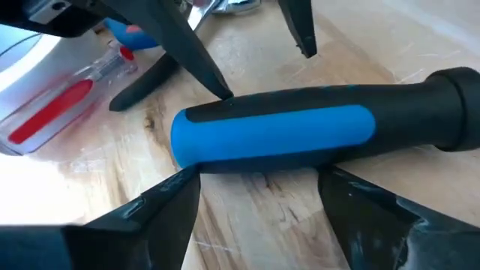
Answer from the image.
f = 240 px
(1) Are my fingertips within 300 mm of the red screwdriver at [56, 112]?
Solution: Yes.
